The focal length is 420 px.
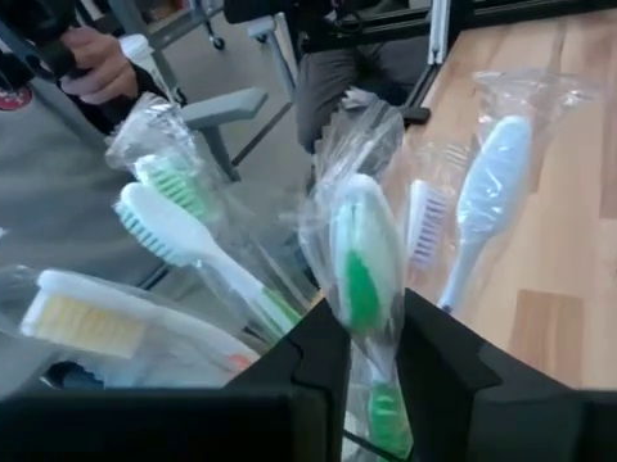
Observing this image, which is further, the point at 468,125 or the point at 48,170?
the point at 48,170

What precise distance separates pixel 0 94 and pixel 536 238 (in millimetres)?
659

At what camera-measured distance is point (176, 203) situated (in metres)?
0.134

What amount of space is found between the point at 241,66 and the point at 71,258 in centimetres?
355.3

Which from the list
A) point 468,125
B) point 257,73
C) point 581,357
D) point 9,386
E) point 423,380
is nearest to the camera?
point 423,380

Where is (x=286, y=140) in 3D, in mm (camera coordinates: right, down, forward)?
(-128, -528, 2455)

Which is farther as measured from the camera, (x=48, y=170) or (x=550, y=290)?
(x=48, y=170)

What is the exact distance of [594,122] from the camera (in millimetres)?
367

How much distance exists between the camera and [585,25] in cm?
50.6

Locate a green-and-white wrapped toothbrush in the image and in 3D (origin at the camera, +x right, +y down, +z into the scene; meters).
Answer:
(359, 262), at (0.010, 0.006, 0.080)

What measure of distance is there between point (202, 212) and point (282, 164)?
2.159 meters

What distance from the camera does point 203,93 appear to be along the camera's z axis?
3.576 metres

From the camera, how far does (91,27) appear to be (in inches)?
18.49

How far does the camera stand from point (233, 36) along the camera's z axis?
4665 mm

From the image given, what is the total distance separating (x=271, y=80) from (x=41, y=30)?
3.044 meters

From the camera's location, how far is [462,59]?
54.9 cm

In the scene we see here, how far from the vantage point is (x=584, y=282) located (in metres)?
0.256

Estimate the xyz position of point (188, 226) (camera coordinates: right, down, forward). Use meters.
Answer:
(-0.038, -0.001, 0.134)
